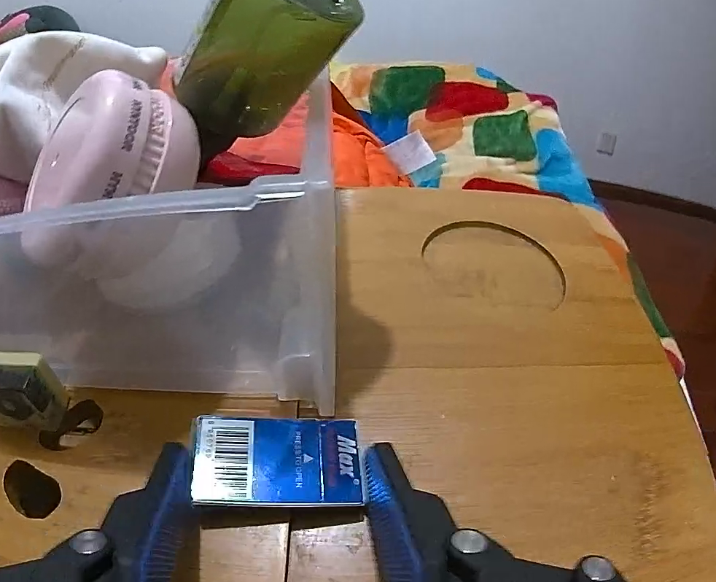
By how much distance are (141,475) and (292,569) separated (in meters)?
0.054

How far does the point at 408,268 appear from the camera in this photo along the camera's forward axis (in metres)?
0.194

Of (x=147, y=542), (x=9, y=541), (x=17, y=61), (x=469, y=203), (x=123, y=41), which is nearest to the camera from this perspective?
(x=147, y=542)

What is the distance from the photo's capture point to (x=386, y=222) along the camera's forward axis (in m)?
0.219

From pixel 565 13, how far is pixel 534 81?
0.333 meters

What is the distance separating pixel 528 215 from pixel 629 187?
79.78 inches

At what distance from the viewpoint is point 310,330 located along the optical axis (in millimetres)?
113

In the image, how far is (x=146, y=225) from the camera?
86mm

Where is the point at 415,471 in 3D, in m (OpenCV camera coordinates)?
(0.018, 0.052, 0.125)

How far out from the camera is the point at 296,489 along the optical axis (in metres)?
0.106

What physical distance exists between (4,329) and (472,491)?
154mm

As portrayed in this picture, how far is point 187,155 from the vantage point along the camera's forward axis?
0.357 ft

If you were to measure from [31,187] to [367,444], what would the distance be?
13.3 cm

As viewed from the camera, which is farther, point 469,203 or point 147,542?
point 469,203

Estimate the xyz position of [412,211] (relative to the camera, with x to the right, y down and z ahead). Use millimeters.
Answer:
(29, -41, 229)

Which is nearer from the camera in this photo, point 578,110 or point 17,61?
point 17,61

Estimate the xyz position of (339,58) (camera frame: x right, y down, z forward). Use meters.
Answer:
(-0.034, -0.888, 1.564)

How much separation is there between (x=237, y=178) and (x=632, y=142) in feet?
6.881

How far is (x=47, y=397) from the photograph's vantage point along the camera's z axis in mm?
119

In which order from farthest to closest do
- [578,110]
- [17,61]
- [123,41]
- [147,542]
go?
[578,110] → [123,41] → [17,61] → [147,542]

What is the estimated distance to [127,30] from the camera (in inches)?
56.03

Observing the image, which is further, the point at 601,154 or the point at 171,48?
the point at 601,154

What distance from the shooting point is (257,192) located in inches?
3.32
